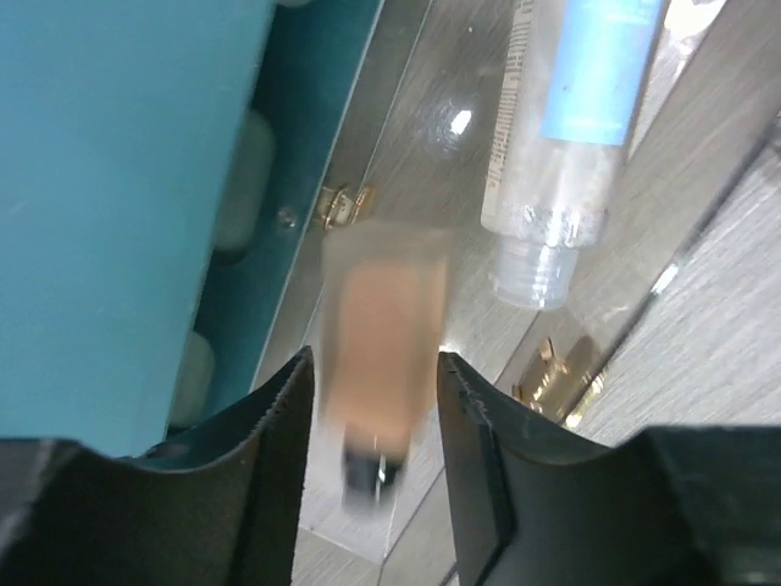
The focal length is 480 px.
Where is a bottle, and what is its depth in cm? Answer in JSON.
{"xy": [587, 60], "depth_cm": 12.2}
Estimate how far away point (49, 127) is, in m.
0.127
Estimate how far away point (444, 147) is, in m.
0.259
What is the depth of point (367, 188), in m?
0.270
